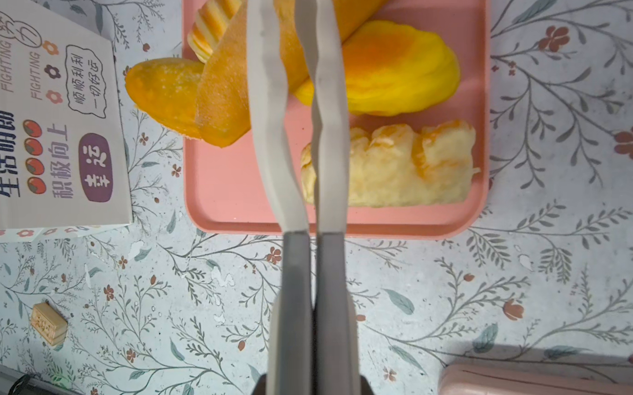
**Question:** please estimate depth for the spot at (2,375)
Tell me briefly.
**Answer:** Somewhere near 18.8 inches.

**Question:** How far does the camera sit from the spot at (194,236)? Tell me briefly.
**Answer:** Around 12.6 inches.

**Question:** Please tell me the depth of the spot at (556,166) as seen from the camera. Tell me briefly.
**Answer:** I'd estimate 7.8 inches.

